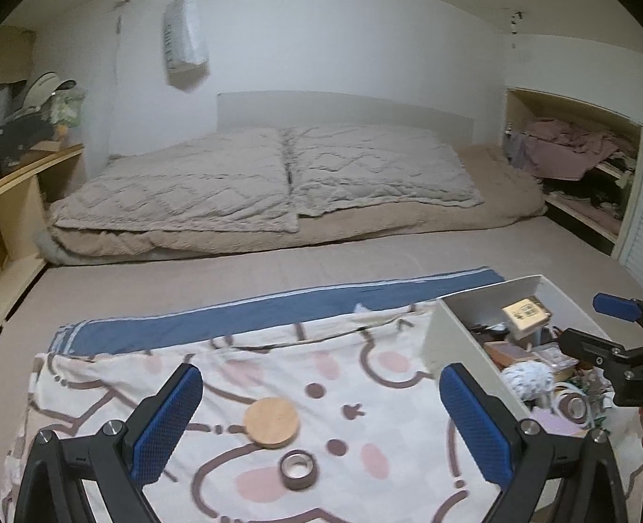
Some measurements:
Between the point at [463, 158] and the point at [208, 495], the greater distance from the camera belongs to the point at [463, 158].
Seen from the camera, the point at [125, 320] lies at a depth of 43.0cm.
Comparing the point at [546, 186] with the point at [257, 67], the nearer to the camera is the point at [257, 67].
Between the point at [330, 319] and the point at [395, 205], the one that lies farther from the camera is the point at [395, 205].
